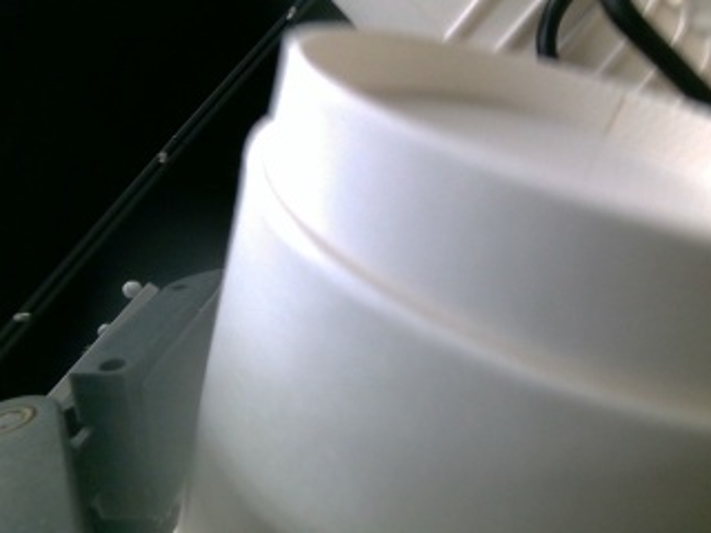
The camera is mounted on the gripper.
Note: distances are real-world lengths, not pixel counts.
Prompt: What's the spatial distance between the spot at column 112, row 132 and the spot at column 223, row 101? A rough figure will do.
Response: 27 cm

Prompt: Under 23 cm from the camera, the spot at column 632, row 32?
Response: Yes

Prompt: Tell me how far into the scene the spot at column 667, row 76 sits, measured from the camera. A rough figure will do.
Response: 12 cm

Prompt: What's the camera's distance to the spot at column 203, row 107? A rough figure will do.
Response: 124 cm

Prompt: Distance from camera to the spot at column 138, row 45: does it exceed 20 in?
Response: Yes

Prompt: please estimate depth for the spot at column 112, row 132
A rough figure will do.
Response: 115 cm

